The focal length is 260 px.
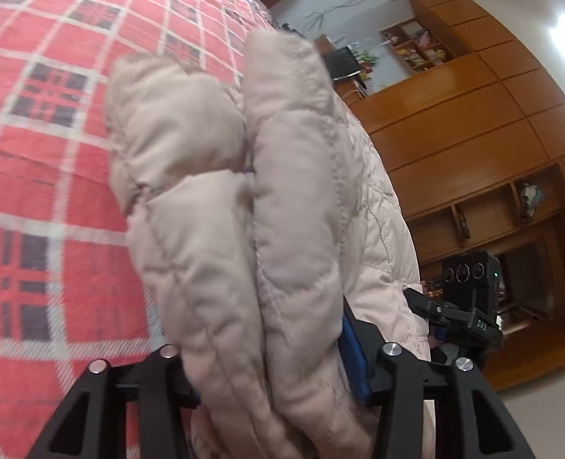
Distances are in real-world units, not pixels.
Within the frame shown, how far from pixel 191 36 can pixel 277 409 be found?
0.29 metres

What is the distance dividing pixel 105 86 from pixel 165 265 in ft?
0.41

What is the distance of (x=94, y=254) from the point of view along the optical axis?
0.09m

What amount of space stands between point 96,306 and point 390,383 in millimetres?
114

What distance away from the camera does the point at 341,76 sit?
1.85m

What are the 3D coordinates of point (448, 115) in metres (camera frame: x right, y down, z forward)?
(1.175, -0.813, 1.376)

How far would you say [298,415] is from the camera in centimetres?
7.0

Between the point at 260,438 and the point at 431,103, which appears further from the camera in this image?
the point at 431,103

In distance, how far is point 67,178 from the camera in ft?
0.27

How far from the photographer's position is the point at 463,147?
1.32 meters

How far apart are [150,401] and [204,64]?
0.25 metres

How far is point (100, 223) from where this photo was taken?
0.301 ft

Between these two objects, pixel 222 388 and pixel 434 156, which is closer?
pixel 222 388

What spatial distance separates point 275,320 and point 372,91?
2.93 metres

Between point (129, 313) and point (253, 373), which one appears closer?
point (253, 373)

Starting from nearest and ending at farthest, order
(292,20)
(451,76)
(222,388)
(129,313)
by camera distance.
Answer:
(222,388) → (129,313) → (451,76) → (292,20)

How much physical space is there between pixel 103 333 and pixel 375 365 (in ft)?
0.35

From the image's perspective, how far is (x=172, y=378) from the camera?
70mm

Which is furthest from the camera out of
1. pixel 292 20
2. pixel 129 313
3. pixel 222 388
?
pixel 292 20

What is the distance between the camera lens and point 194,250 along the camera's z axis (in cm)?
6.8

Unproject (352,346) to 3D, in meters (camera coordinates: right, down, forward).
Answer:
(0.026, 0.043, 0.084)

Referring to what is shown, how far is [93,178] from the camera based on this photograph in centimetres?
9.3

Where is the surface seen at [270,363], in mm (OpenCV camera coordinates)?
(-4, 44, 75)
